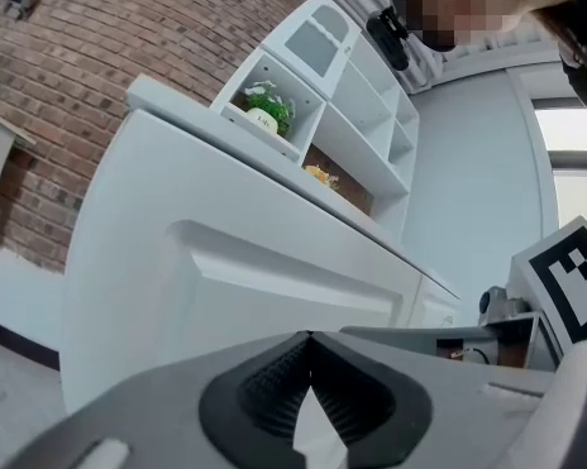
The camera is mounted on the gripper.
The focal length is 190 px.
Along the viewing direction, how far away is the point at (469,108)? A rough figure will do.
1047 millimetres
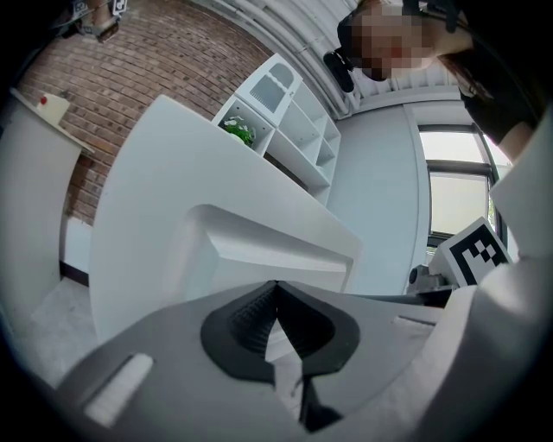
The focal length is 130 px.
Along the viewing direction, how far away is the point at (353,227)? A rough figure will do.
1177 millimetres
